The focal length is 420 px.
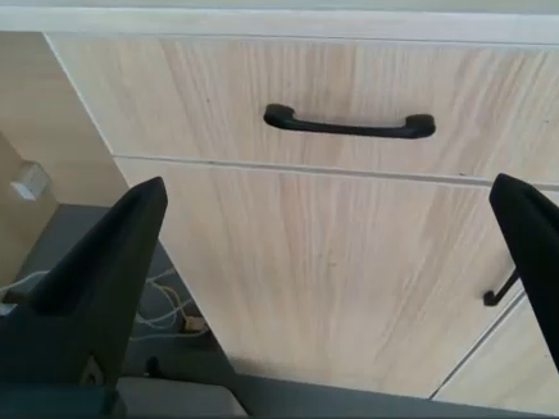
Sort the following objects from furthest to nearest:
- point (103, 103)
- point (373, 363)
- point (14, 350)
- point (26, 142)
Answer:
point (26, 142) → point (373, 363) → point (103, 103) → point (14, 350)

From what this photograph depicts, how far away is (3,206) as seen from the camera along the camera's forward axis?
123.3 centimetres

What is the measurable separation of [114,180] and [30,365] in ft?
4.319

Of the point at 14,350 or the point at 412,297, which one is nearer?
the point at 14,350

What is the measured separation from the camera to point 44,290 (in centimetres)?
8.1

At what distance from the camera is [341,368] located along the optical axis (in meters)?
0.946

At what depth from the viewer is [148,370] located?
1100 mm

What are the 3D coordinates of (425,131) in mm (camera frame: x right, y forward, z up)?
(114, 320, 62)

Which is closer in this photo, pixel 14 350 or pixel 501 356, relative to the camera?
pixel 14 350

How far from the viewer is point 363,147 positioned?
1.182ft

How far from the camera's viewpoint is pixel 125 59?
0.315 meters

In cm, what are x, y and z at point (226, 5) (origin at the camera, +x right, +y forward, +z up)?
(-3.5, 27.7, 13.6)

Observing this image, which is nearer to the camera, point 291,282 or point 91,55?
point 91,55

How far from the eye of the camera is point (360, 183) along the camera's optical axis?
40.4cm

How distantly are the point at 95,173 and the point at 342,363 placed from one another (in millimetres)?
915

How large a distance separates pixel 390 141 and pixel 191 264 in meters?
0.369

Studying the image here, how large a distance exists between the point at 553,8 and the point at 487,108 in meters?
0.078

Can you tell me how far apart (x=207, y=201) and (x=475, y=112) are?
28.5cm

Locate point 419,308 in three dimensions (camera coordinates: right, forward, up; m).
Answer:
(0.217, 0.631, -0.152)

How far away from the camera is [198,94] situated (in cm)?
33.4

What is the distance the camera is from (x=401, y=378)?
0.930 metres

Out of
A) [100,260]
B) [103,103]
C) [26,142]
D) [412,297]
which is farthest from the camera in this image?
[26,142]

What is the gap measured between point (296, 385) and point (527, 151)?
0.872 m
